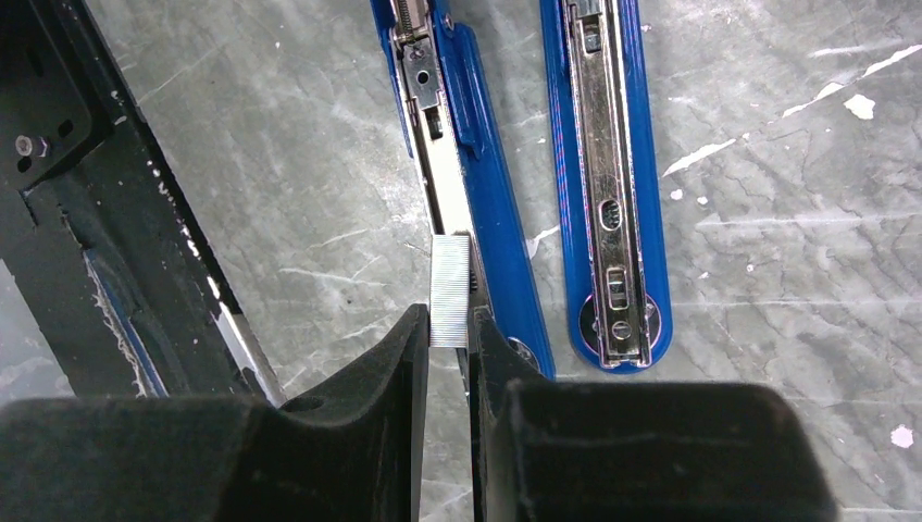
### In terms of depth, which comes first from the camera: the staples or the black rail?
the staples

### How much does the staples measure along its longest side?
34 millimeters

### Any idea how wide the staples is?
12 millimeters

